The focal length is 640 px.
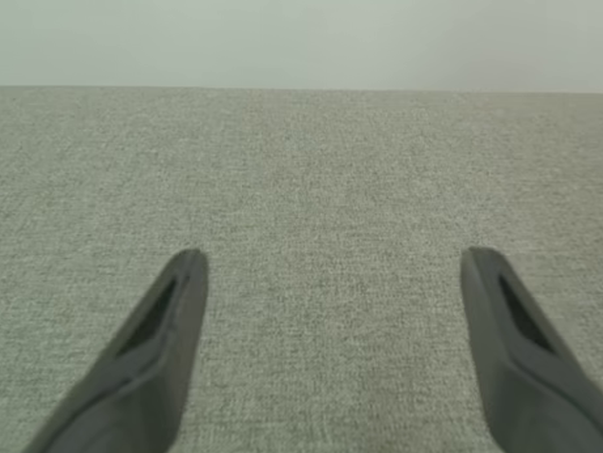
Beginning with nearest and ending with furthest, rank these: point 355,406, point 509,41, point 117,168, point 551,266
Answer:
point 355,406
point 551,266
point 117,168
point 509,41

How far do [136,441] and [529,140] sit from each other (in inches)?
9.51

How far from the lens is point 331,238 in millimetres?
213

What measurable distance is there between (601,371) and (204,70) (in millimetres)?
402

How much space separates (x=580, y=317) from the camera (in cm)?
18.2

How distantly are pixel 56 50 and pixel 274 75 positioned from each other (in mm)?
166

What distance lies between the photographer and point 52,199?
0.24 metres

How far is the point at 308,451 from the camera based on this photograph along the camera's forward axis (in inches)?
5.85

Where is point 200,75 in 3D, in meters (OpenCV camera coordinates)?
(-0.080, -0.119, 0.502)

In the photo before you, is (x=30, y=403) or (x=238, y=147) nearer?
(x=30, y=403)

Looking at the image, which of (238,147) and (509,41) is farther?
(509,41)

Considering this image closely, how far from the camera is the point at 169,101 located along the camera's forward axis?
0.33 metres

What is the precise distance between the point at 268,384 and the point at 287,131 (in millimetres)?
150

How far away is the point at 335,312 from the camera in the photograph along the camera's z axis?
0.604ft

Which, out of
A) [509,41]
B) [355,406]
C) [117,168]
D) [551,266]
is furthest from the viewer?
[509,41]

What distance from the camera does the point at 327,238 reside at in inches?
8.39

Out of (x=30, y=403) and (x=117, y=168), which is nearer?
(x=30, y=403)

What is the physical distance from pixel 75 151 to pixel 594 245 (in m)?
0.20

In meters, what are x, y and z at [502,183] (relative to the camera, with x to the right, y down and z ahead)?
(0.078, -0.017, 0.245)

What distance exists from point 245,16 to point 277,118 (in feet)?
0.68

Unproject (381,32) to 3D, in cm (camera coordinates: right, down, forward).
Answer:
(6.1, -15.1, 48.9)

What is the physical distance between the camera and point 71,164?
0.26 meters

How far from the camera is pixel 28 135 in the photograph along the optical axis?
28.4 centimetres
